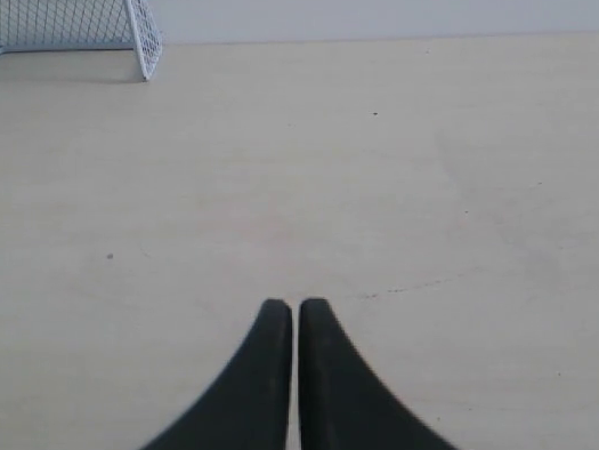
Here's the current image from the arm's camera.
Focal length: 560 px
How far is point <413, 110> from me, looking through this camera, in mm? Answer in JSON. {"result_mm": 524}
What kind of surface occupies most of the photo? A pale, flat surface with small marks
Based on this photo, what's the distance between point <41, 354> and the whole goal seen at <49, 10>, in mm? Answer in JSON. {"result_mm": 436}
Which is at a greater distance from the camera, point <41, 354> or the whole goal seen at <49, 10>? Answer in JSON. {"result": "whole goal seen at <49, 10>"}
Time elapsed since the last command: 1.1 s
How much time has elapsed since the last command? 1.1 seconds
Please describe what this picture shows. The picture shows a mostly empty, pale surface with a few small dark marks, two dark gripper fingers at the bottom edge, and part of a white netted frame in the upper left corner.
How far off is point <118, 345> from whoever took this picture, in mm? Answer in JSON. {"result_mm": 335}
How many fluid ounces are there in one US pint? There are 16 US fluid ounces in one US pint.
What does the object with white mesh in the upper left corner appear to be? It appears to be a small goal with a net, only partly in view.
